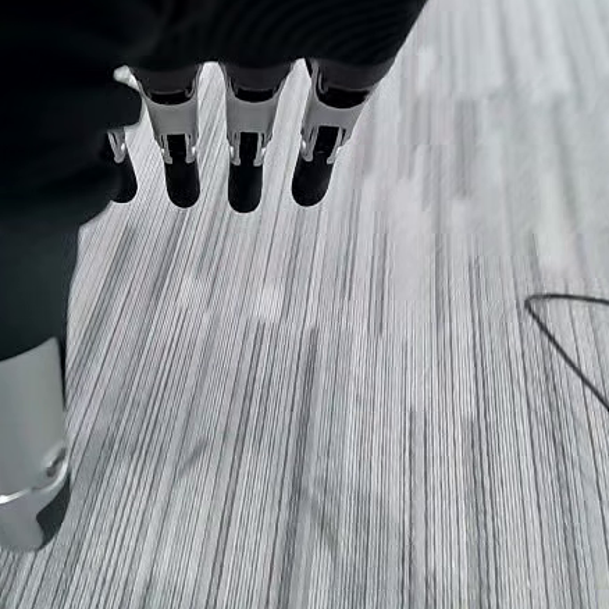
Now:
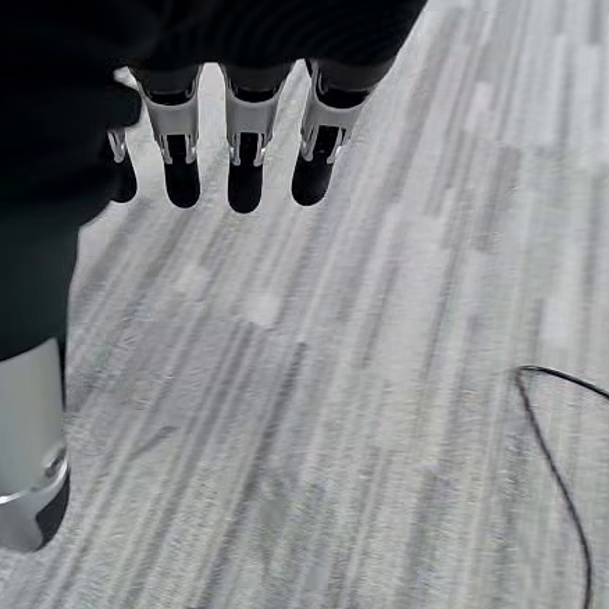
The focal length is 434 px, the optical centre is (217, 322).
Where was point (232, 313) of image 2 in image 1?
[239, 314]
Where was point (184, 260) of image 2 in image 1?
[182, 275]
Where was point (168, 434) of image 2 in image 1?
[205, 448]
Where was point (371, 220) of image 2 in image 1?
[349, 195]
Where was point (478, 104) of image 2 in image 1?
[421, 65]
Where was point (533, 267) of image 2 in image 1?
[514, 203]
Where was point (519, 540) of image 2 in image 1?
[572, 464]
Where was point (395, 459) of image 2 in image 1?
[431, 416]
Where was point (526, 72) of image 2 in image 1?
[458, 25]
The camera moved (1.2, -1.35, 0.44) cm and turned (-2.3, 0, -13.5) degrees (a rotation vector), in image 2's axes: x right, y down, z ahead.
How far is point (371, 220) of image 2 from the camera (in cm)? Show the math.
In image 1: (349, 195)
Lens distortion: small
Without the rotation = (349, 195) rotated by (2.3, 0, 13.5) degrees = (379, 211)
Shift in y = 211 − 220 = -9 px, too small to triangulate
Depth by eye ≈ 62.4 cm
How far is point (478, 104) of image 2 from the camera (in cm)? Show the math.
In image 1: (421, 65)
Lens distortion: small
Without the rotation = (421, 65) rotated by (2.3, 0, 13.5) degrees = (483, 98)
Shift in y = 98 − 104 = -6 px, too small to triangulate
Depth by eye ≈ 73.1 cm
